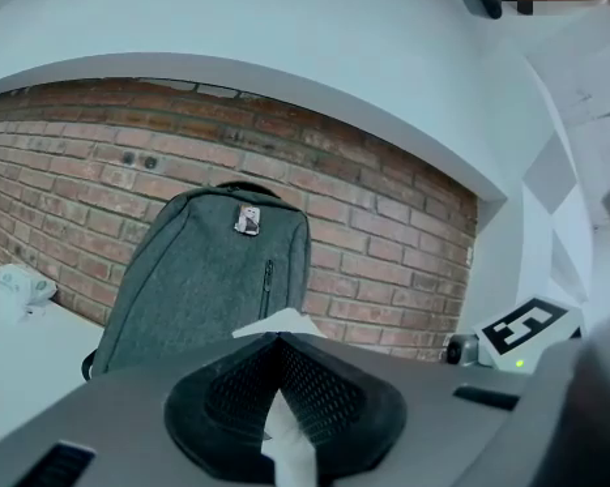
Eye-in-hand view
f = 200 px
- what depth is the point at (118, 302) at
Measure in cm. Answer in JSON.
- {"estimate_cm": 19.5}
- Tell me the distance from the camera to the point at (328, 90). Measure in cm. Answer in JSON.
- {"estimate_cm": 36.1}
- What depth does the camera see the point at (448, 146) at? Measure in cm. Answer in JSON.
- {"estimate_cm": 43.1}
